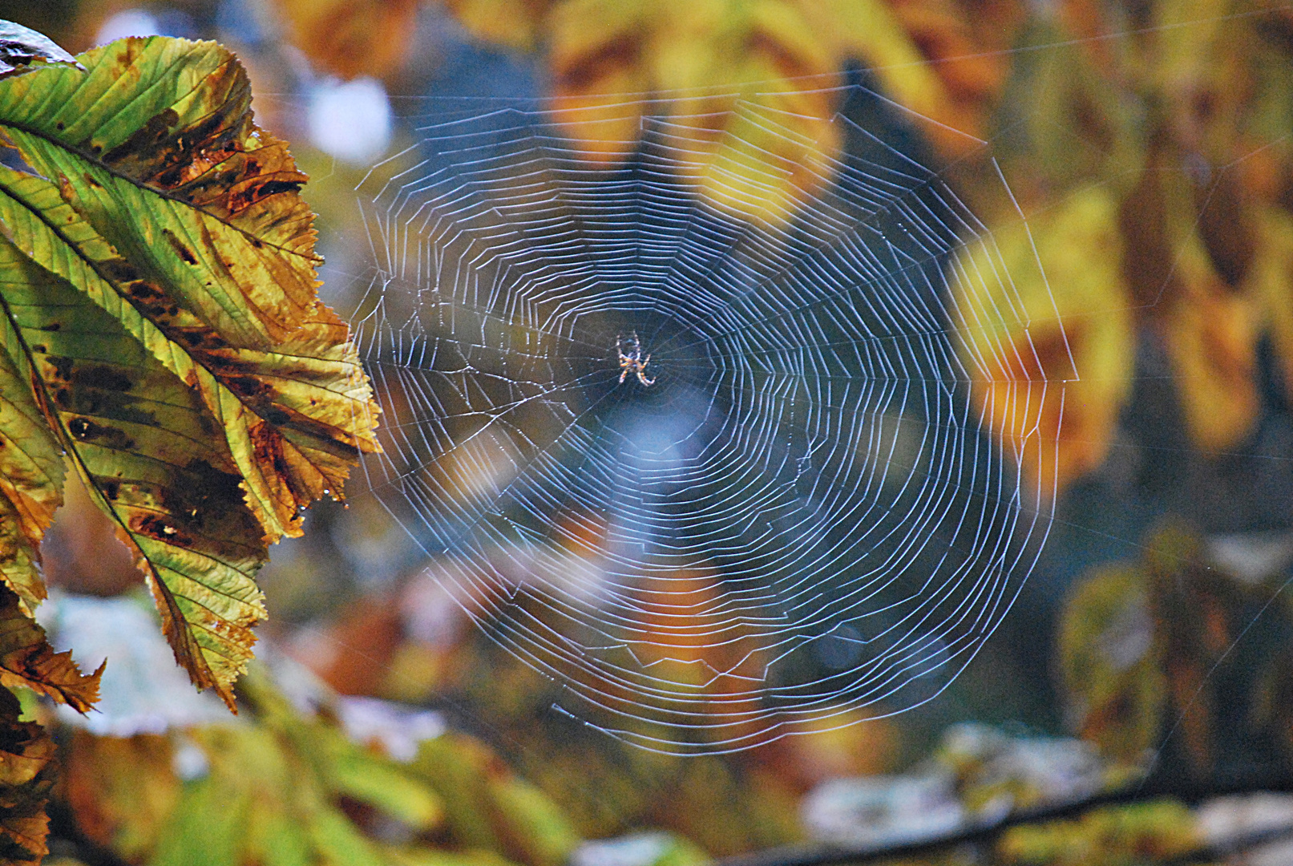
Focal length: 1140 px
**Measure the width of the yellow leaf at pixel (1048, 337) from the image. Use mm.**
79 millimetres

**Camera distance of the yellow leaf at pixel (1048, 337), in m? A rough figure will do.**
0.50 metres

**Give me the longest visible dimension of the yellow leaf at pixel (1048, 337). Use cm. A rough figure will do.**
13 centimetres

